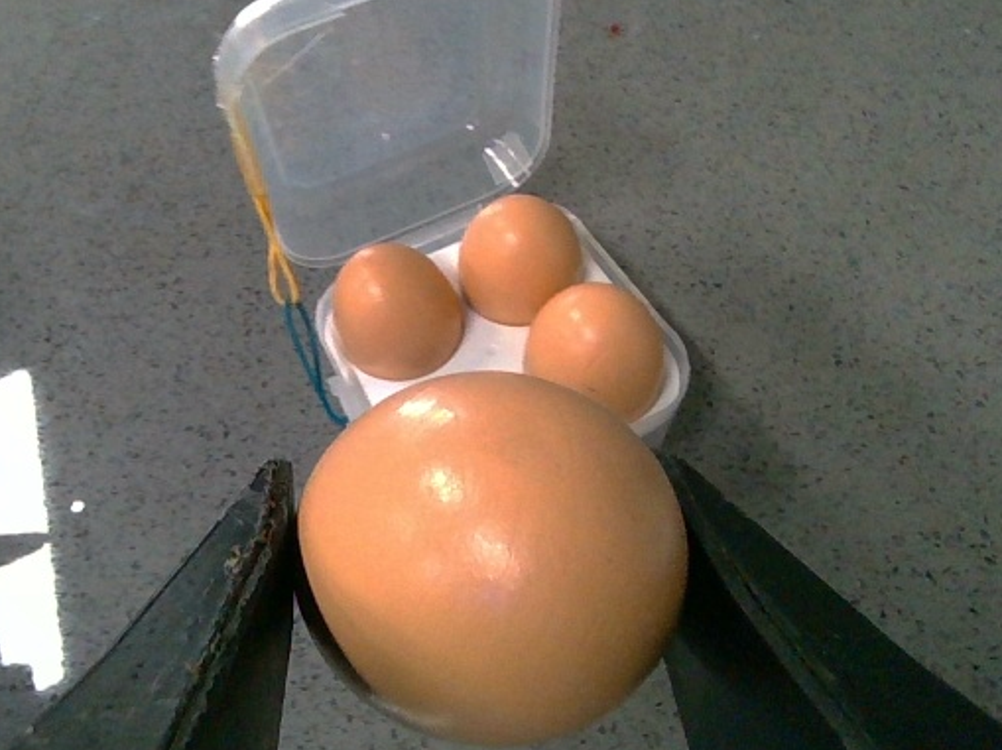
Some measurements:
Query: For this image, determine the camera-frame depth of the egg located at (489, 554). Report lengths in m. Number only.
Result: 0.074
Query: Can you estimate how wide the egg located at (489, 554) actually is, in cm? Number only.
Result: 3.8
